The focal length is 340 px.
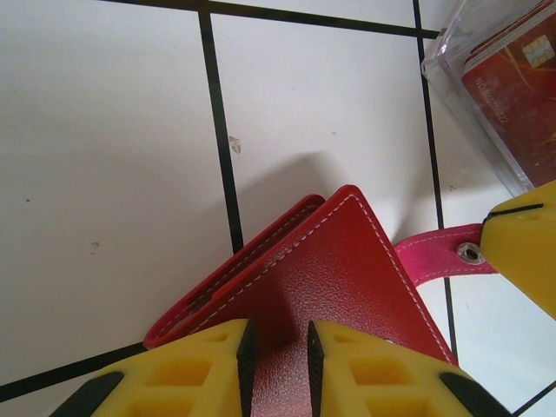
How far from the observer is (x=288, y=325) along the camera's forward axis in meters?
0.102

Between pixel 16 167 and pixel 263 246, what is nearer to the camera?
pixel 16 167

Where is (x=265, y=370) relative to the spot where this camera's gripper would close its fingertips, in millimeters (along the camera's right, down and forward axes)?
(-5, 13, 7)

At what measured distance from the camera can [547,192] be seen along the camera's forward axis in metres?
0.115

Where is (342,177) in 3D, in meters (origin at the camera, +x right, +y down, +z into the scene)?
(0.025, -0.013, 0.132)

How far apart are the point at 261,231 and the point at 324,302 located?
3.1 cm

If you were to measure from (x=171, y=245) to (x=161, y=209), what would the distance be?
1.1 centimetres

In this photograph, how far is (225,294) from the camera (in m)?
0.094

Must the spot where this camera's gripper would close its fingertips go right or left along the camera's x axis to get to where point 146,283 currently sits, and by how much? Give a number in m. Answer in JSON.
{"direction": "left", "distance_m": 0.039}

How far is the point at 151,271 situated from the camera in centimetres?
9.9

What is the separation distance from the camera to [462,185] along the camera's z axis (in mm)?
166

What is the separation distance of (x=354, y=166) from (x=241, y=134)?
4.8cm

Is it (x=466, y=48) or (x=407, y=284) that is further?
(x=466, y=48)

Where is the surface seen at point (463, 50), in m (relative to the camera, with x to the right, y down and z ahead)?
(0.082, -0.070, 0.150)

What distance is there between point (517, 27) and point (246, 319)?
0.154 metres

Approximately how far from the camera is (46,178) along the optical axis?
0.088m

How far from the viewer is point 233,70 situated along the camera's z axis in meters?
0.112

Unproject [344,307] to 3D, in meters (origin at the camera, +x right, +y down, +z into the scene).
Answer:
(0.022, 0.031, 0.110)

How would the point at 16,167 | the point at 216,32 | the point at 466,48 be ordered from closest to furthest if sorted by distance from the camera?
the point at 16,167 → the point at 216,32 → the point at 466,48

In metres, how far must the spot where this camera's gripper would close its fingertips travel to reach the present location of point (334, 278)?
0.026

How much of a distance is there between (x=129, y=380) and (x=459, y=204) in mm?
158

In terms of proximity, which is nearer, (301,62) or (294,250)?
(294,250)

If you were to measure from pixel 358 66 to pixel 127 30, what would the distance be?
8.5 centimetres

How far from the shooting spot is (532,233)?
101 mm

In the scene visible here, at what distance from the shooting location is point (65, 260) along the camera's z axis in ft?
0.294

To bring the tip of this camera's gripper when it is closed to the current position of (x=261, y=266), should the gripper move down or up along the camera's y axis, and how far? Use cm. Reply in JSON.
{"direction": "up", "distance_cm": 1.8}

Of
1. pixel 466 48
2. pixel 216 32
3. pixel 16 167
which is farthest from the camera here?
pixel 466 48
